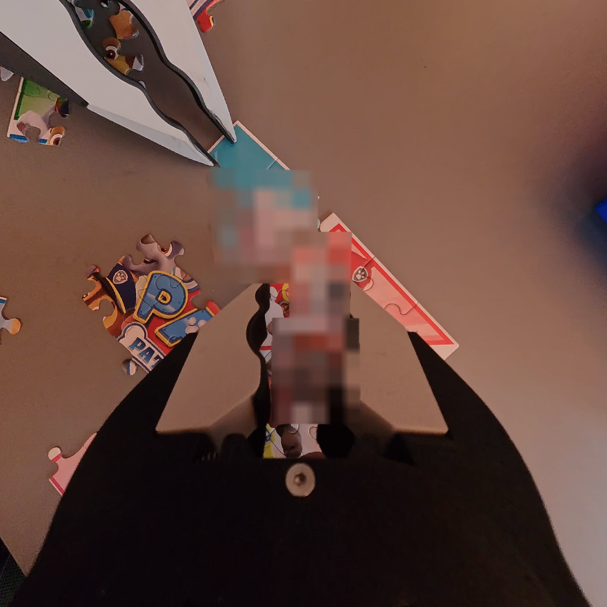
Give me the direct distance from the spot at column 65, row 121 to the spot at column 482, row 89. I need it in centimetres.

28.3 cm.

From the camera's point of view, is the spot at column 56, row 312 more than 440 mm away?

No.

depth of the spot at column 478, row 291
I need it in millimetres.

162 mm.

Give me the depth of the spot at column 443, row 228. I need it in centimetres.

16.4 cm.

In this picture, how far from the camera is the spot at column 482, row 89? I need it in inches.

6.4 in.

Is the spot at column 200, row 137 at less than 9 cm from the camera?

No.

